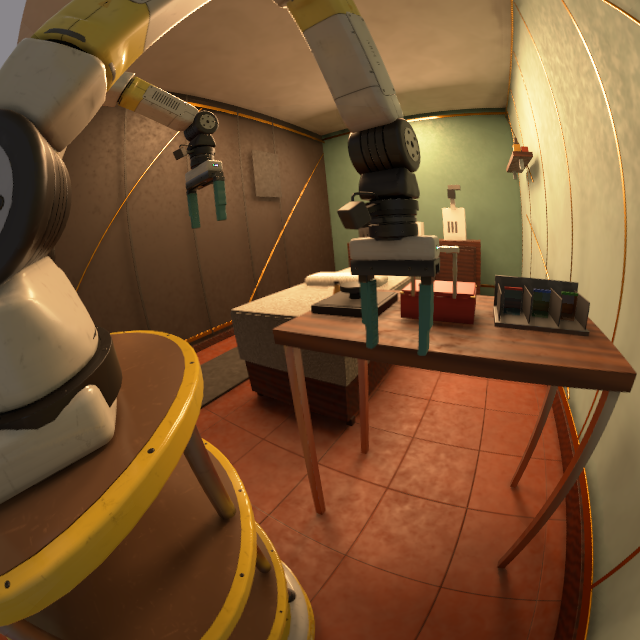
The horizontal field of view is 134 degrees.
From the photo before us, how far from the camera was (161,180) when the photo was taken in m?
2.119

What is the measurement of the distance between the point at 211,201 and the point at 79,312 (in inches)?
117.54

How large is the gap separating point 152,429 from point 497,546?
1.137 metres

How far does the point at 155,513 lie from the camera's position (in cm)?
29.0

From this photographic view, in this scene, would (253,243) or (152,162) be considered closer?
(152,162)

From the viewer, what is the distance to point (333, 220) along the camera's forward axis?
466.8cm

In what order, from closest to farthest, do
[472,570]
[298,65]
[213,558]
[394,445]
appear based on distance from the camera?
[213,558] < [472,570] < [394,445] < [298,65]

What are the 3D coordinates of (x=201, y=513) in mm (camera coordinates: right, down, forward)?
(-172, 281, 303)

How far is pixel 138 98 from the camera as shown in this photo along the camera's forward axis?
372 millimetres

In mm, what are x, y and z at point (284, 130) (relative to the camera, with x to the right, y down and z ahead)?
(-534, -2851, 3420)

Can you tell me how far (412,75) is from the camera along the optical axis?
6.930ft

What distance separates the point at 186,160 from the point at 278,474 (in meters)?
2.918

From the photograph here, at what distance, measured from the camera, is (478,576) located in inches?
20.03

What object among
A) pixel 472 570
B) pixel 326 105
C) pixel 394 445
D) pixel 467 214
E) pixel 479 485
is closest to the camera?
pixel 472 570

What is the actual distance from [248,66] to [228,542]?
10.659 feet

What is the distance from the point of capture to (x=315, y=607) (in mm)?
520

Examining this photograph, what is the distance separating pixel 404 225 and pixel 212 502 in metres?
0.425

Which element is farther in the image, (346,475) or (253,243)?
(253,243)

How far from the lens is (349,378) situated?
4.306 feet

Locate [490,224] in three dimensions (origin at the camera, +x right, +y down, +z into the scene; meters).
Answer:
(2.468, -1.382, 3.270)

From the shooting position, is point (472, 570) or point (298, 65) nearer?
point (472, 570)

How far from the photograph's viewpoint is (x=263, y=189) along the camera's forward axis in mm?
3205

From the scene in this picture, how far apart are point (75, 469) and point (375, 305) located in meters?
0.384
